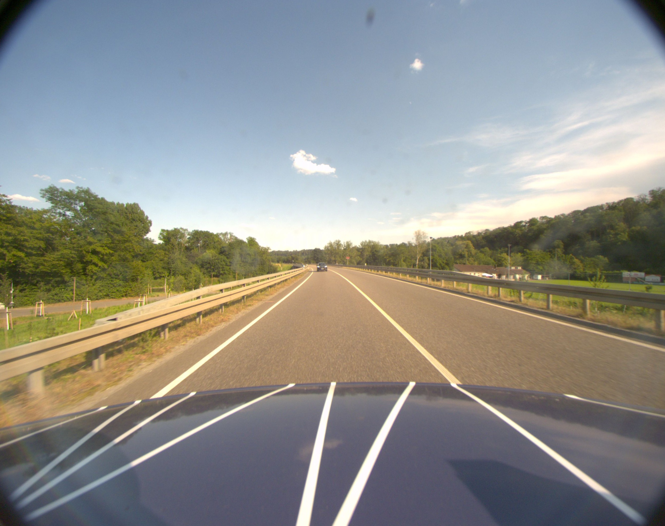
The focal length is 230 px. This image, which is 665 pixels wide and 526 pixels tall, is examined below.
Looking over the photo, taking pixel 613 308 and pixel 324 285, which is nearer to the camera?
pixel 613 308

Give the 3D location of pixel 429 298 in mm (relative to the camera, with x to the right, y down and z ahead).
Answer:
(3996, 1340, 9708)

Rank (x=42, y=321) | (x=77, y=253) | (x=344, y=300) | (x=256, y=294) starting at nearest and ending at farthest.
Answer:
(x=344, y=300) → (x=256, y=294) → (x=42, y=321) → (x=77, y=253)

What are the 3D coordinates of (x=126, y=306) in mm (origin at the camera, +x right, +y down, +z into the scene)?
(-29620, 5872, 33348)

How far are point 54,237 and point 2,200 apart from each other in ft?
22.6

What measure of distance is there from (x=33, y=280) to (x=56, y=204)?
1328 cm

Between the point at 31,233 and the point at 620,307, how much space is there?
57192mm

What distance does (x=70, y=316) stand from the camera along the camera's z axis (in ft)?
87.3

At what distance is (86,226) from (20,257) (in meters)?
13.8

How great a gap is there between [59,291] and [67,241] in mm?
8014

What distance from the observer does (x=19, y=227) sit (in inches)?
1298

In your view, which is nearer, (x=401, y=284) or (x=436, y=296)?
(x=436, y=296)

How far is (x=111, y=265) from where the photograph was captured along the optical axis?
4643cm

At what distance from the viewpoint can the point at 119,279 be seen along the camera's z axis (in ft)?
141

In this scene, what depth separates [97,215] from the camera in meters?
43.2

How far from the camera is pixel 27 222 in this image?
34.8m

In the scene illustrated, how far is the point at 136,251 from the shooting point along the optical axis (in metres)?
44.7

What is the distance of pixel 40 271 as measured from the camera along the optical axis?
109 ft

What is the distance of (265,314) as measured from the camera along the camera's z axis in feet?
25.6

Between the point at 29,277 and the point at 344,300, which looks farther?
the point at 29,277

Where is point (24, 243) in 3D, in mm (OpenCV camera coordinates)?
(-42137, -2996, 31787)

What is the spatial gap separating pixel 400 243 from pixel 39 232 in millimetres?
77644

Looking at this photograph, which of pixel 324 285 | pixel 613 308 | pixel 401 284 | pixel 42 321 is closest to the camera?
pixel 613 308
